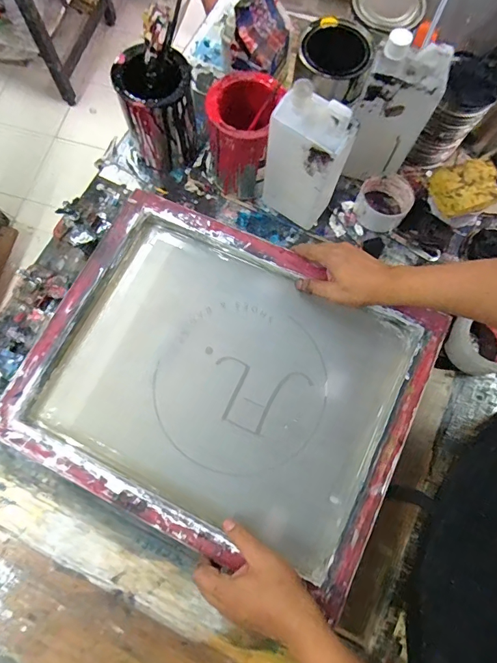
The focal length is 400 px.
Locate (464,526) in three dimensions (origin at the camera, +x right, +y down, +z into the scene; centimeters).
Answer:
(30.1, 27.1, 56.4)

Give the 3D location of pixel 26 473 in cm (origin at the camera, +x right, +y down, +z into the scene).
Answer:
(-30.8, 19.7, 56.4)

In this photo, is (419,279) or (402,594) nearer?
(419,279)

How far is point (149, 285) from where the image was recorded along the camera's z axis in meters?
0.605

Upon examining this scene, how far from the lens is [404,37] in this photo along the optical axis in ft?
1.531

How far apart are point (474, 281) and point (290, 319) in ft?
0.786

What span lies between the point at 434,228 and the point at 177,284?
419 millimetres

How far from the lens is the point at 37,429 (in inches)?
21.63

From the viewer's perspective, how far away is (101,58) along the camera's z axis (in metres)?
1.892

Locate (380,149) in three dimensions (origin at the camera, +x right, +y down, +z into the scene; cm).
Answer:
(19.4, -26.9, 59.0)

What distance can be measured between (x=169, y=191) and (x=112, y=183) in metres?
0.096

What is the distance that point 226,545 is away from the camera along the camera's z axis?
1.609ft

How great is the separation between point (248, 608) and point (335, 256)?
418 mm

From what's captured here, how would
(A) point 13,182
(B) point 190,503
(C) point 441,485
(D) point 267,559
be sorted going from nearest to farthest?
(D) point 267,559 → (B) point 190,503 → (C) point 441,485 → (A) point 13,182

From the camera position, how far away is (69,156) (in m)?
1.680

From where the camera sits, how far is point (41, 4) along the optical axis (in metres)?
1.575

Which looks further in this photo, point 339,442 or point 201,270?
point 201,270

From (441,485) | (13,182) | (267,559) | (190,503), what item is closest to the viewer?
(267,559)

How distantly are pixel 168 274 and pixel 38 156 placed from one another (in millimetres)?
1438

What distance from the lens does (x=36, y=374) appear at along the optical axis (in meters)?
0.569

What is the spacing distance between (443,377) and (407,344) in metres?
0.103

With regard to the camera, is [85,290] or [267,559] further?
[85,290]

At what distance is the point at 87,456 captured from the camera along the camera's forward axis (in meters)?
0.537
